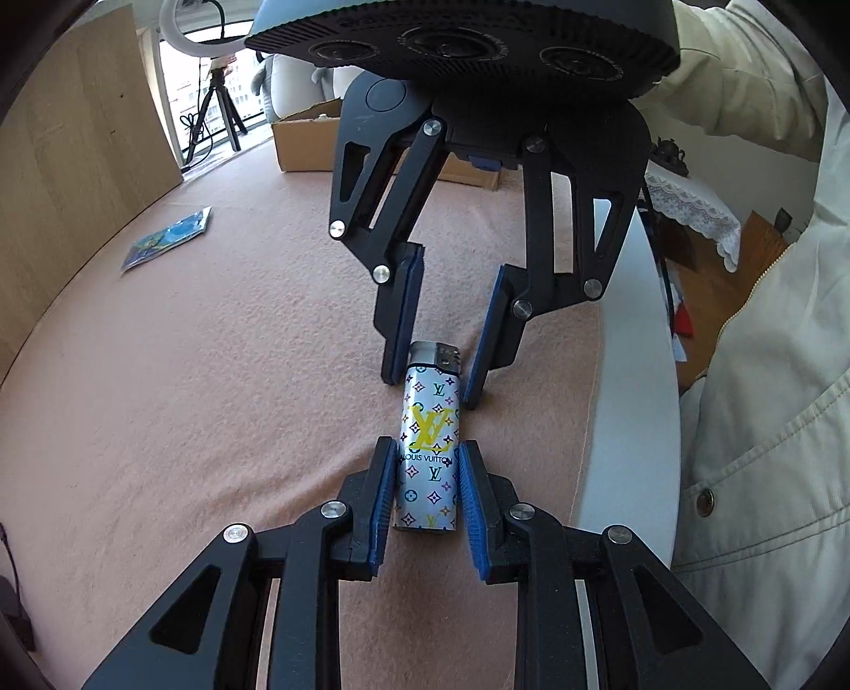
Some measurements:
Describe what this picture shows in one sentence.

Two black grippers with blue pads close in on a patterned lighter above a table with a pink cloth, with a person in light-coloured clothing at the right.

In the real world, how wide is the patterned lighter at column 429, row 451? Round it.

Approximately 2 centimeters

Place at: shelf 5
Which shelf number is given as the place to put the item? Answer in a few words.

Shelf 5

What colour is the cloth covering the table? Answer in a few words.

Dusty pink

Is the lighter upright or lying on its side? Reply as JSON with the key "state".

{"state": "upright"}

